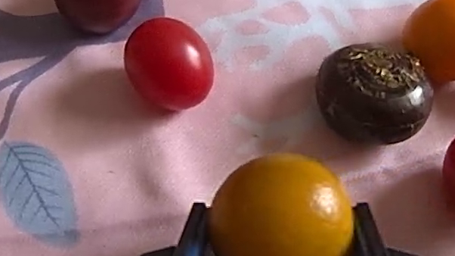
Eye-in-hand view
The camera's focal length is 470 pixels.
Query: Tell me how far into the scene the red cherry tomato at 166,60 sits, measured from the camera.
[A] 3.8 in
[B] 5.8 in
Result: [B] 5.8 in
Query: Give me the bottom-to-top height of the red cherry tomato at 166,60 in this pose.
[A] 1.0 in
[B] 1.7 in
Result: [A] 1.0 in
